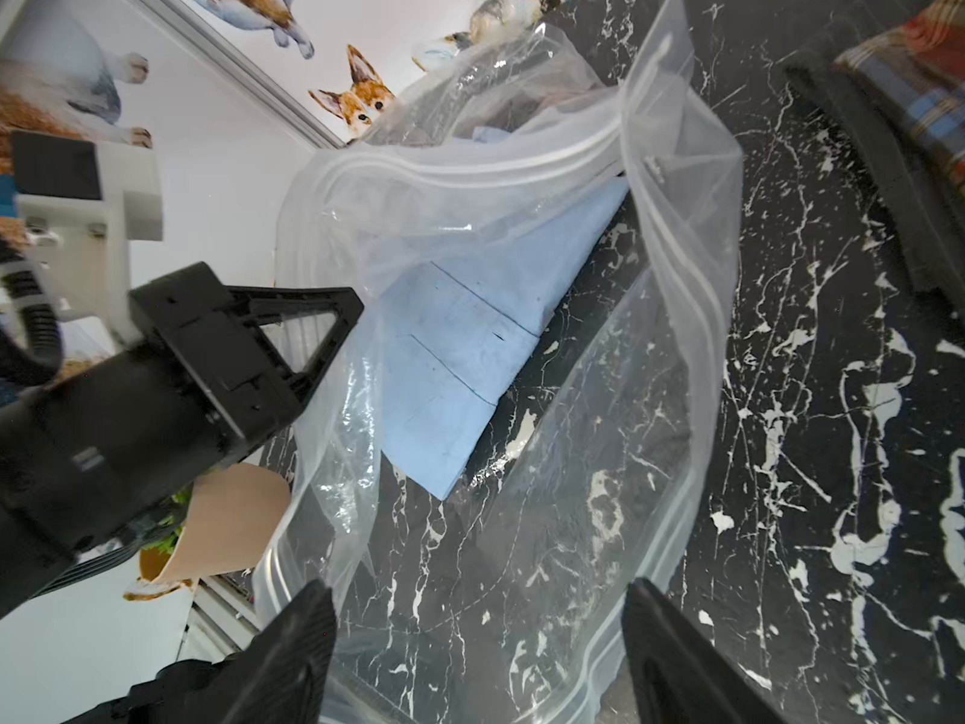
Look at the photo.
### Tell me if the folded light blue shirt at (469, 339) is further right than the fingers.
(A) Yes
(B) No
B

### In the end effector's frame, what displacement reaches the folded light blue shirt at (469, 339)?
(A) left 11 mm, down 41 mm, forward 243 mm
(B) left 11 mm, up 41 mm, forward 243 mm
A

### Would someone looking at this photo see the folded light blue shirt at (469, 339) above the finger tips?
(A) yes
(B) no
A

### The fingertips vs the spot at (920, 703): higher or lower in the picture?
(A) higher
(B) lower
A

